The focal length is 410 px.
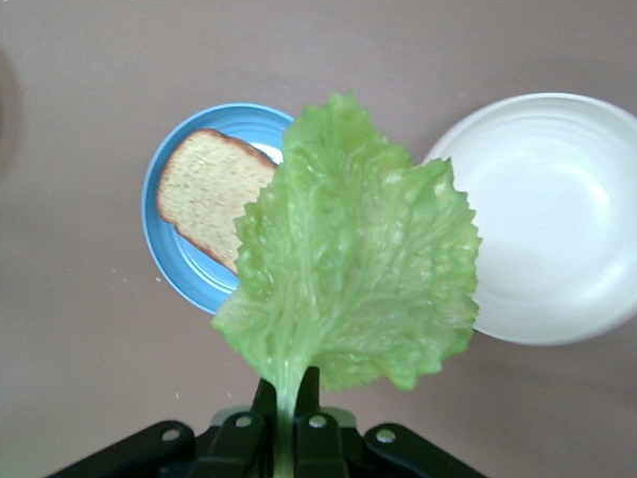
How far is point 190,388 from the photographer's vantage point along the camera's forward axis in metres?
0.44

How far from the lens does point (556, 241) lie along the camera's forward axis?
340mm

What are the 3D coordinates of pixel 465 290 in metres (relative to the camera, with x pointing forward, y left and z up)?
(0.141, -0.051, -0.018)

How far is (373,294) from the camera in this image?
5.33 inches

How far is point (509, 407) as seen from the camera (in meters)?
0.37

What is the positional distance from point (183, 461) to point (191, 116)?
0.32 m

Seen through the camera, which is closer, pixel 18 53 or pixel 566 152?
pixel 566 152

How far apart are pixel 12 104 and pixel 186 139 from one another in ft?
0.77

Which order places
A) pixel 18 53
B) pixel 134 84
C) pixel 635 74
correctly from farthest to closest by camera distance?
pixel 18 53, pixel 134 84, pixel 635 74

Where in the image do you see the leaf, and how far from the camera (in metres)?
[354, 253], 0.135 metres

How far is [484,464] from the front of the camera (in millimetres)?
382

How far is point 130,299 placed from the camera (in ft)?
1.45

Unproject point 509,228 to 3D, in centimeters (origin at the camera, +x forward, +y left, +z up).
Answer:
(34.7, -16.2, 0.9)

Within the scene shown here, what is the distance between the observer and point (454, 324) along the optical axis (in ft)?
0.46

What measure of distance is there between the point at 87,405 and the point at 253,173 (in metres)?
0.35

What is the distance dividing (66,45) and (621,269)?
559 millimetres

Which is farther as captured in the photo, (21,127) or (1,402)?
(1,402)

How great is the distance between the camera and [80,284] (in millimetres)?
454
